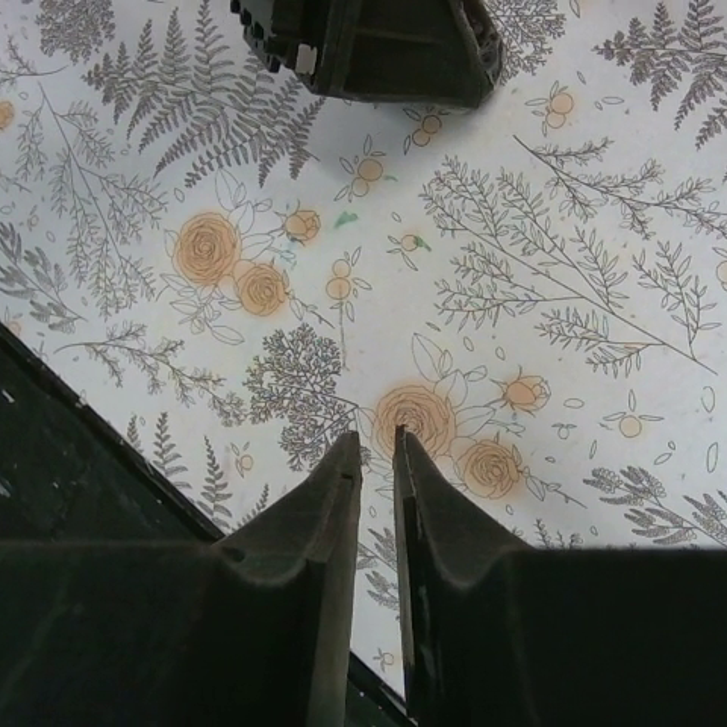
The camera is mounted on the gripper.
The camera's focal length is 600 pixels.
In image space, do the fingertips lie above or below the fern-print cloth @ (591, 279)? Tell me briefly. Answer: The fingertips appear below the fern-print cloth @ (591, 279) in the 2D image.
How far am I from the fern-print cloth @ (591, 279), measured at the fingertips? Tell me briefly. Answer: 16.2 cm, roughly.
